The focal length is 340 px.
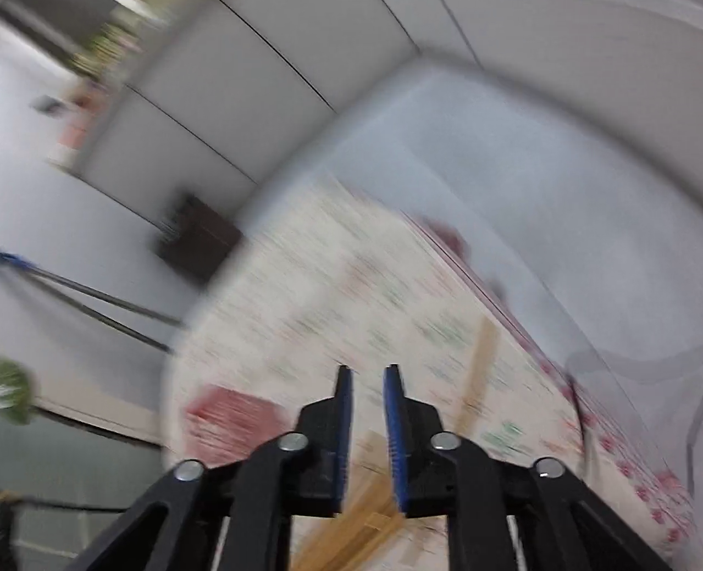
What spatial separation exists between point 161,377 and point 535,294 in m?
0.935

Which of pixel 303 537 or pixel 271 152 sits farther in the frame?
pixel 271 152

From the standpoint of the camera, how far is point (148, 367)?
2.637ft

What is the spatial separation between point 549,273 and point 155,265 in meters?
1.195

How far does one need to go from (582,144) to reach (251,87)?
1.007m

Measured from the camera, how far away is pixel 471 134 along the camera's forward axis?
0.774 meters

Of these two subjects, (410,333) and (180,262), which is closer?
(410,333)

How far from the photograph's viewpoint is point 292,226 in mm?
537

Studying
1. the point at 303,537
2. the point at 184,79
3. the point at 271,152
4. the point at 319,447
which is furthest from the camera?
the point at 271,152

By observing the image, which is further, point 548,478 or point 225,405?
point 225,405

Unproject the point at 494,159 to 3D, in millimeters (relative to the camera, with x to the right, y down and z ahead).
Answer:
(327, -295, 696)

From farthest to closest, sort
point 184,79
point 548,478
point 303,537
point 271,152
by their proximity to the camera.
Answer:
1. point 271,152
2. point 184,79
3. point 303,537
4. point 548,478

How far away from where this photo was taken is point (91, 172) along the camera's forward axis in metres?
0.941

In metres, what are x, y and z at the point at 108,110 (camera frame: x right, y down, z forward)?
(-0.842, -0.602, 0.822)

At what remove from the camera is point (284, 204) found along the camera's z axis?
1184 mm

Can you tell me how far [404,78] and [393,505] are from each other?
50.86 inches

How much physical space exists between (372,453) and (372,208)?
0.332m

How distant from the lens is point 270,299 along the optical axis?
0.494m

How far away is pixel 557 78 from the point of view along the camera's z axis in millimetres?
520

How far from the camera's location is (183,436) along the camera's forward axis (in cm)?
51.1

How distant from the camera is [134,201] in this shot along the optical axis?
1.102 metres

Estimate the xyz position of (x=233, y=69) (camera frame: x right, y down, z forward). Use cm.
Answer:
(-40.0, -71.6, 90.9)

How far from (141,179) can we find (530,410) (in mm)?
1345
